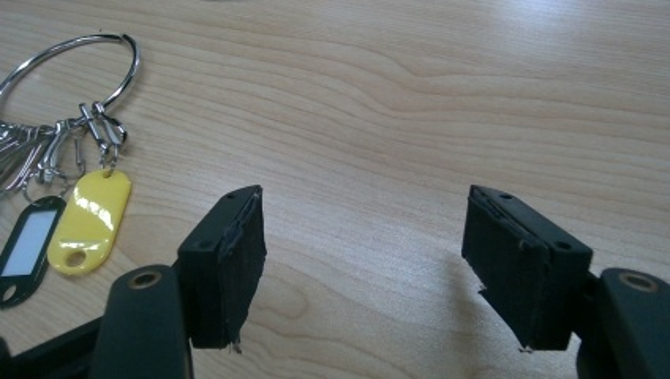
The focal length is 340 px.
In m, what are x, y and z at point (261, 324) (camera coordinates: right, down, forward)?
(-0.025, 0.046, 0.117)

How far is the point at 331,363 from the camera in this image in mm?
108

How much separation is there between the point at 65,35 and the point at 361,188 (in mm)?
237

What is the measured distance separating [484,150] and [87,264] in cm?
16.4

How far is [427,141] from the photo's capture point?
0.482ft

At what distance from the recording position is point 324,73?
0.582 feet

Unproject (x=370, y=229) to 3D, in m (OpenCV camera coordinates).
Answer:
(0.014, 0.015, 0.130)

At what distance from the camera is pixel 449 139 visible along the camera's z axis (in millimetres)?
146

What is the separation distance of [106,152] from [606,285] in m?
0.19

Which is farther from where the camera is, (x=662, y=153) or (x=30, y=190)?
(x=30, y=190)

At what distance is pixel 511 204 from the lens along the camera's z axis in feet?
0.27

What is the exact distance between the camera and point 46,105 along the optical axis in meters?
0.19

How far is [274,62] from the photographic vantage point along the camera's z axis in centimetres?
18.7

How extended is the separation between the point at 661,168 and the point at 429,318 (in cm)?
10.5

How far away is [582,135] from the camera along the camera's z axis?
139 mm

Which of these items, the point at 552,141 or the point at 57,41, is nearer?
the point at 552,141

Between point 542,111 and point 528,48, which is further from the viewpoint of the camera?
point 528,48
